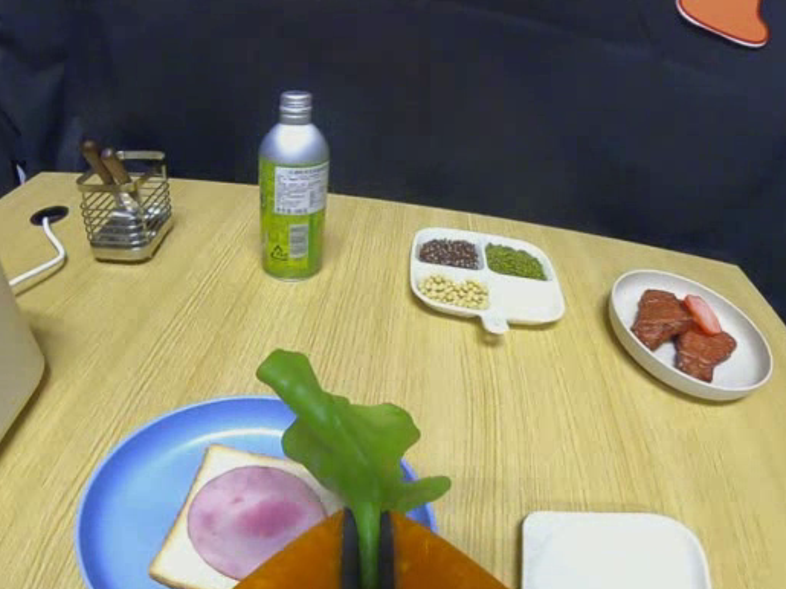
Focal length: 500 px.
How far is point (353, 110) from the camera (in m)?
0.659
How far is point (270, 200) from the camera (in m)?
0.437
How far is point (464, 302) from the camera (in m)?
0.463
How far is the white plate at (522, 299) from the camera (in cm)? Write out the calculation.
Real size ~ 16.2 cm
Opposite edges: (410, 270), (562, 295)
Size in the image = sqrt((562 - 410)**2 + (295 - 270)**2) = 154 px
Distance = focal length * real size / size in the image = 500 * 16.2 / 154 = 52.6 cm
